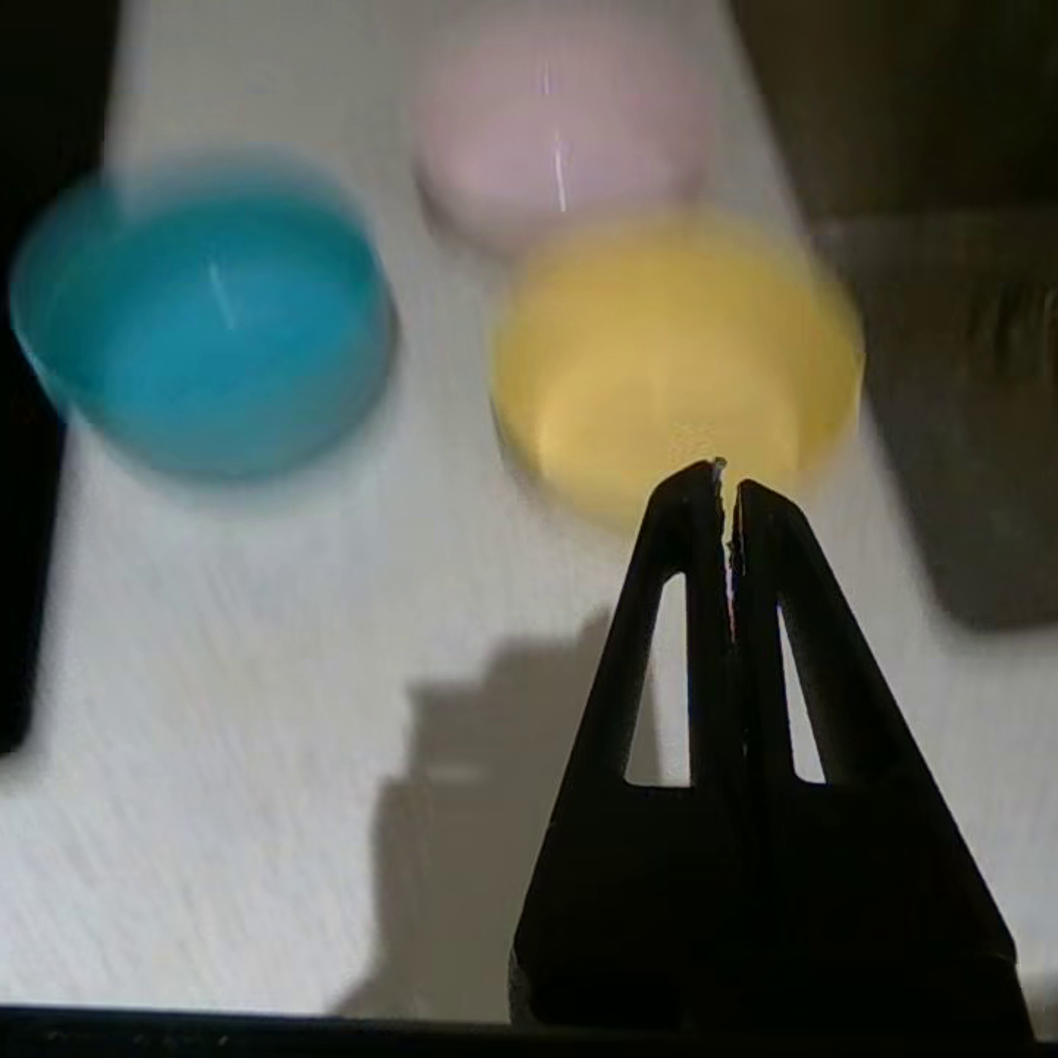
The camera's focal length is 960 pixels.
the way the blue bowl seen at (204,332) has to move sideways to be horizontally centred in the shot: right.
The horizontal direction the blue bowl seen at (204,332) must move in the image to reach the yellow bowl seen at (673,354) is right.
